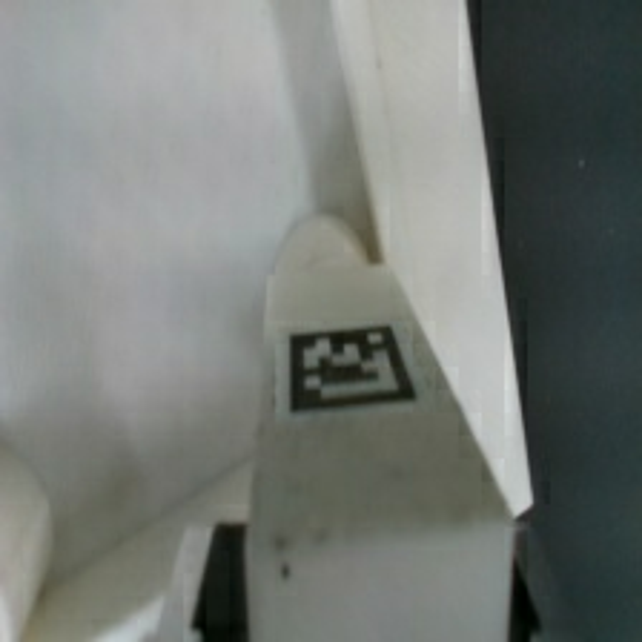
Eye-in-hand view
The surface at (376,90) and the surface at (133,276): which is further from the camera?
[A] the surface at (133,276) [B] the surface at (376,90)
[A]
Compare the surface at (55,517) with the surface at (15,156): which one is closer to the camera?
[A] the surface at (55,517) [B] the surface at (15,156)
[B]
Tell me the distance from the viewpoint to the surface at (382,53).
[A] 104mm [B] 67mm
[A]
